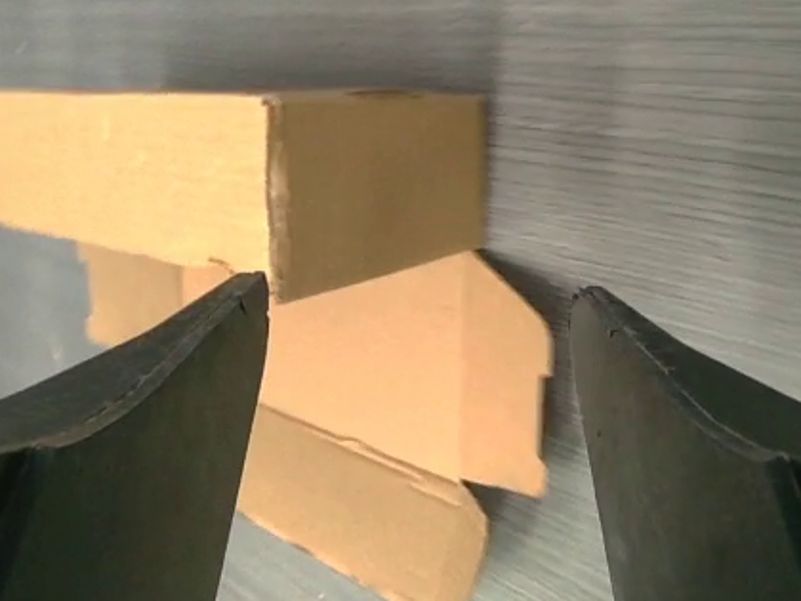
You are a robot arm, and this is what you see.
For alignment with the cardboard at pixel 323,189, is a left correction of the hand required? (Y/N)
Y
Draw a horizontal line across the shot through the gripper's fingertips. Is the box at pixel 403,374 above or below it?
In the shot, the box at pixel 403,374 is below the gripper's fingertips.
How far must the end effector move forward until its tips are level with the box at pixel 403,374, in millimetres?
Looks like 51 millimetres.
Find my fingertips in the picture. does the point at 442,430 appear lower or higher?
The point at 442,430 is lower in the picture.
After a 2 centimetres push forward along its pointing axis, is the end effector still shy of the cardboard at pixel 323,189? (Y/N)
Y
